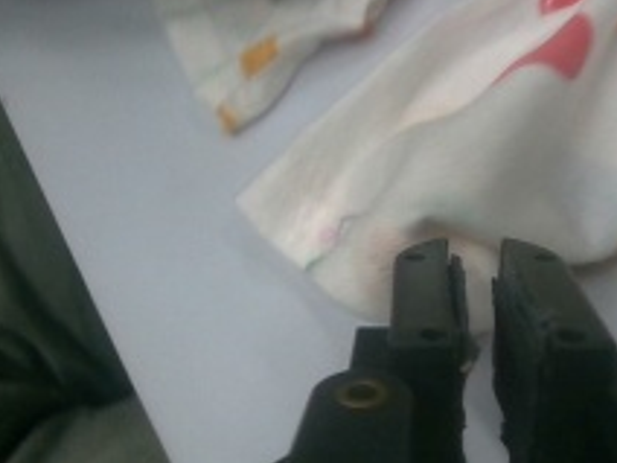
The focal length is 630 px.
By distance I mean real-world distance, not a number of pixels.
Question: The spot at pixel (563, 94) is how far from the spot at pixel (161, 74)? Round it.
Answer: 15 centimetres

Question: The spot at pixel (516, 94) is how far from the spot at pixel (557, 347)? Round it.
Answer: 8 centimetres

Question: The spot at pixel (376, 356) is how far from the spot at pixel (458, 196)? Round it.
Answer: 5 centimetres

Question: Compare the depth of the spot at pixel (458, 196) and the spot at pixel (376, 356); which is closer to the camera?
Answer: the spot at pixel (376, 356)

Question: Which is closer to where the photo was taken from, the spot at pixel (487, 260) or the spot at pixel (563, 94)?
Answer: the spot at pixel (487, 260)

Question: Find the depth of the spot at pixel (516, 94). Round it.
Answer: 14 centimetres

